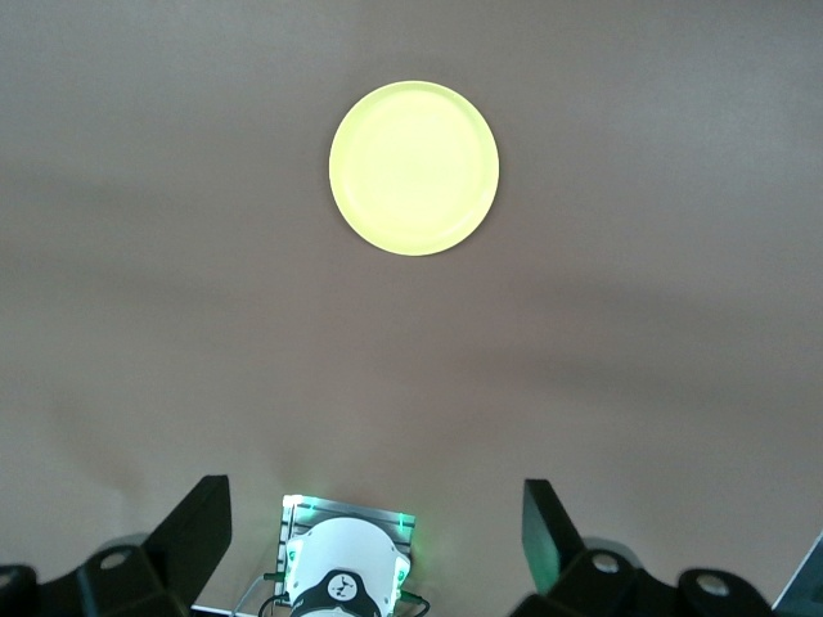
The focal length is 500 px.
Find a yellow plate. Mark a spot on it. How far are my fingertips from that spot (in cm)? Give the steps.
Where the fingertips would meet: at (381, 491), depth ~ 16.4 cm
Yellow plate: at (413, 161), depth ~ 55.1 cm
Ahead = object depth - fingertip depth = 55.1 - 16.4 = 38.7 cm
Right of the fingertips ~ 0.9 cm
Down from the fingertips ~ -22.5 cm
Total distance = sqrt(ahead**2 + right**2 + down**2) = sqrt(38.7**2 + 0.9**2 + (-22.5)**2) = 44.8 cm
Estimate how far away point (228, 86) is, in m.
0.53
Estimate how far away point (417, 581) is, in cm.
76.2
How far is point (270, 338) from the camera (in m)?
0.63
